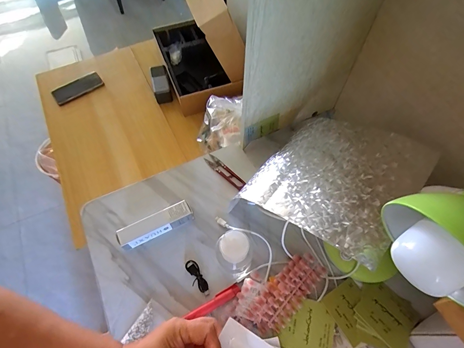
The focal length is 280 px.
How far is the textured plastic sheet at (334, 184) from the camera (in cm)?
43.8
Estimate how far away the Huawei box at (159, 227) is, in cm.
53.2
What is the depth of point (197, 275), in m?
0.490
